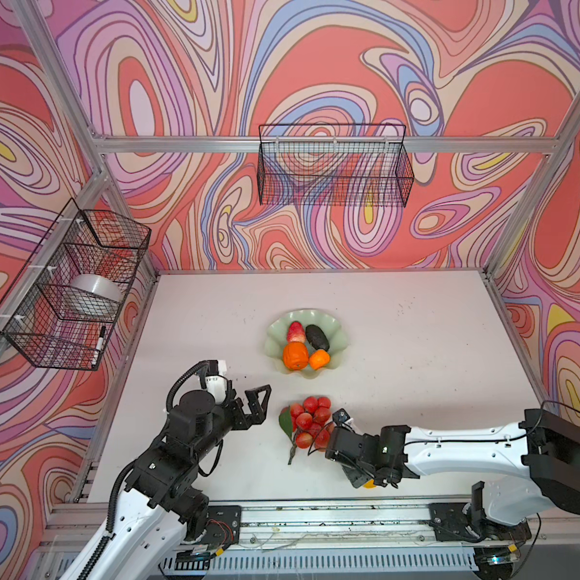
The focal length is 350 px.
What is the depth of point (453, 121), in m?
0.902
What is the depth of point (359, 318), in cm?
110.5
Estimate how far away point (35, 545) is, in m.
0.716
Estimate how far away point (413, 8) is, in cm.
74.8
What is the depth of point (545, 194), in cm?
100.9
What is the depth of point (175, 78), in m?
0.826
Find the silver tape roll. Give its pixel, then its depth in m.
(90, 289), 0.757 m
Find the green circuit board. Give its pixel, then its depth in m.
(187, 558), 0.715 m
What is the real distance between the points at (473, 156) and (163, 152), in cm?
85.3
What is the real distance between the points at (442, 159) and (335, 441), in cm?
81.2
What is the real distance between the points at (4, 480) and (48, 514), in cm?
17.1
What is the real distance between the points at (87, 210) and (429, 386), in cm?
96.7
